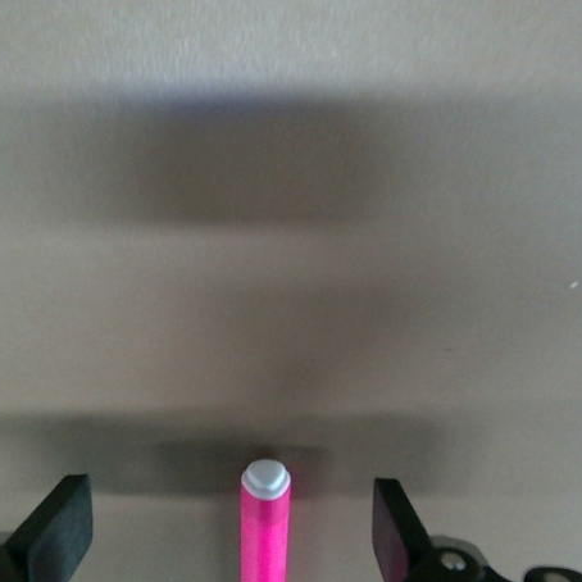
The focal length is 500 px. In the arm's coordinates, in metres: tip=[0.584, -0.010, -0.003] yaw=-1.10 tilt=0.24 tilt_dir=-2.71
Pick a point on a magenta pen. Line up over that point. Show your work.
Magenta pen: at (264, 480)
Spot straight below the gripper: (237, 490)
Error right in the image ≈ 0.009 m
Error up in the image ≈ 0.008 m
Image right, in the arm's axes = (cos(yaw), sin(yaw)) = (cos(-1.10), sin(-1.10)) = (0.454, -0.891)
Image up, in the arm's axes = (-sin(yaw), cos(yaw)) = (0.891, 0.454)
Move = error right × image right + error up × image up = 0.009 × (0.454, -0.891) + 0.008 × (0.891, 0.454) = (0.011, -0.004) m
New position = tip + move = (0.584, -0.010) + (0.011, -0.004) = (0.595, -0.014) m
Length of the move = √(0.011² + (-0.004)²) = 0.012 m
Already lined up (within 0.02 m)? 0.012 < 0.02, so yes
